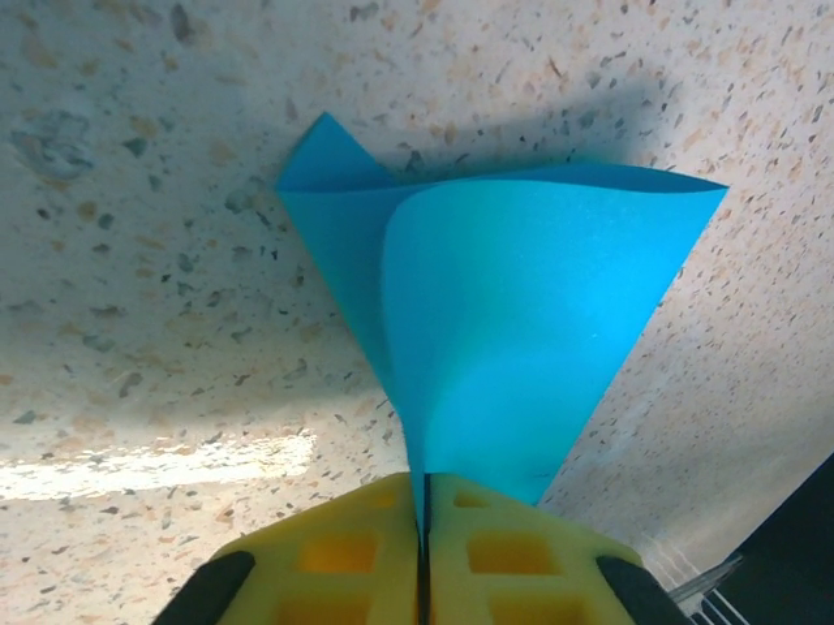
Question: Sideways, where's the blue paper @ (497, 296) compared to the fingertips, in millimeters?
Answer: That's 14 mm to the right.

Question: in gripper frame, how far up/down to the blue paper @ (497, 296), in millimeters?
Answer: It's 31 mm up in the gripper's frame.

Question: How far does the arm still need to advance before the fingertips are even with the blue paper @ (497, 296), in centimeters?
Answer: Around 2.1 cm forward.

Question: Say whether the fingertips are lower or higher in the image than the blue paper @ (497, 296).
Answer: The fingertips are lower in the image.

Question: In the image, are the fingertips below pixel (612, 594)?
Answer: No.

